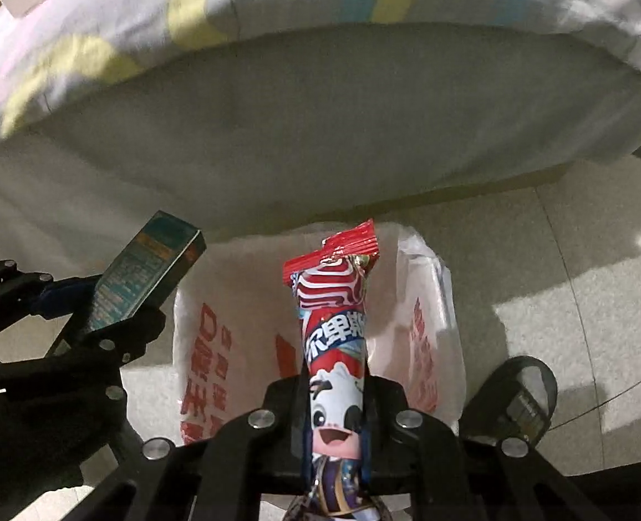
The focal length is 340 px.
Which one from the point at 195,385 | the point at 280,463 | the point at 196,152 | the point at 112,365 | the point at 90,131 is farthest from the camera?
the point at 195,385

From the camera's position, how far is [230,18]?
10.9 cm

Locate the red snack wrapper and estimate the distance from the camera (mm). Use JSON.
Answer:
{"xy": [335, 342], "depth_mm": 92}

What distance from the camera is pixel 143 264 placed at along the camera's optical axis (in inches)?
6.29

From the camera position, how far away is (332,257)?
12.5 centimetres

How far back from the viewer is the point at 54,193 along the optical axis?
182 millimetres

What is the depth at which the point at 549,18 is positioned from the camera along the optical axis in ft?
0.379

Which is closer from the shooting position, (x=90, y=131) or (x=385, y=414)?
(x=385, y=414)

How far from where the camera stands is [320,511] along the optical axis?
0.059 metres

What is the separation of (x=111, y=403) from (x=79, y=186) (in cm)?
16.7

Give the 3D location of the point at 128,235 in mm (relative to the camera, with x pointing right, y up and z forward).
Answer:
(-178, 24, 281)

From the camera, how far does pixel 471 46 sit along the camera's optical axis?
0.151 metres

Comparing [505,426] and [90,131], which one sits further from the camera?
[505,426]

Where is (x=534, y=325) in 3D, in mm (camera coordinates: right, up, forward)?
(318, -95, 431)

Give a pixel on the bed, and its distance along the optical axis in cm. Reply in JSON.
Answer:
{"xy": [335, 99], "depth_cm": 18.5}

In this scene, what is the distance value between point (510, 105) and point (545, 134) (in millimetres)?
79

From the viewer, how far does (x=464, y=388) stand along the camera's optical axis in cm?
22.7

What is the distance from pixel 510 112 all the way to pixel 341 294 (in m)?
0.219

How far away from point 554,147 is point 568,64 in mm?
140
